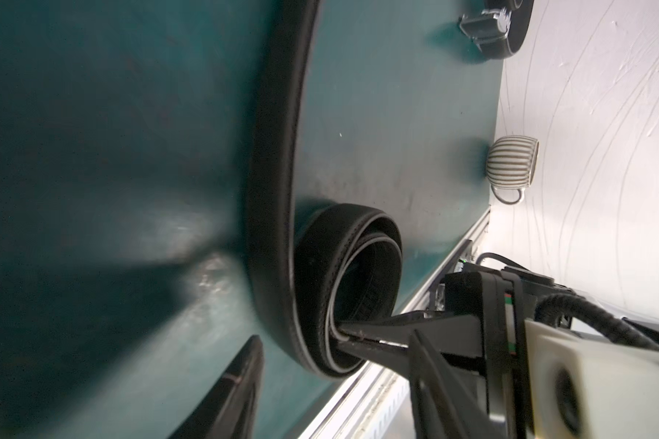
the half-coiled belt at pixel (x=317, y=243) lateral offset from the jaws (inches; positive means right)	-0.2
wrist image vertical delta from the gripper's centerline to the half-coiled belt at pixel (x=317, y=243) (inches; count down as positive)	-0.6
